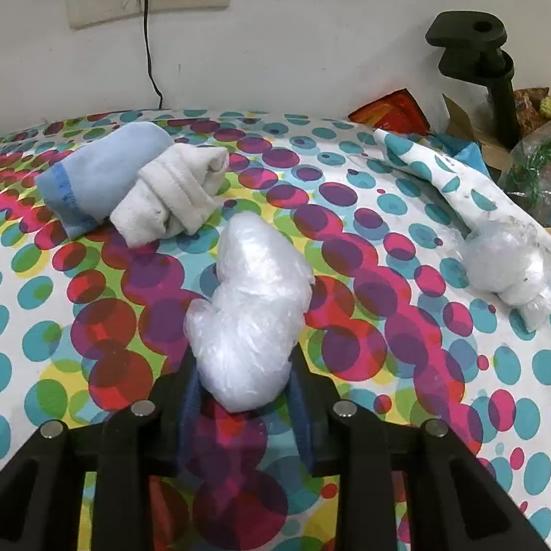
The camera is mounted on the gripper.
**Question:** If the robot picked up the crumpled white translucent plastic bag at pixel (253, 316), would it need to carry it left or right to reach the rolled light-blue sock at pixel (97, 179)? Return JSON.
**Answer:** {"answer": "left"}

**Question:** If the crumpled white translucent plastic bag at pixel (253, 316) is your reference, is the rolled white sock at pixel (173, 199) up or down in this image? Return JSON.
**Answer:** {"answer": "up"}

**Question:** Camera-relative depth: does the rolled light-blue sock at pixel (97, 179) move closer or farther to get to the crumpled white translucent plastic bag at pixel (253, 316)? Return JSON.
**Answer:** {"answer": "closer"}

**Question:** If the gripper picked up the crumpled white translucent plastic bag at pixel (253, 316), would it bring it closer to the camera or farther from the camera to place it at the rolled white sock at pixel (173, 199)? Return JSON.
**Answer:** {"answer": "farther"}

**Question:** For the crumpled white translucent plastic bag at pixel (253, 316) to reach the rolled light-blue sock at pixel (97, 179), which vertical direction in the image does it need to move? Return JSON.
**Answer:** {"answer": "up"}

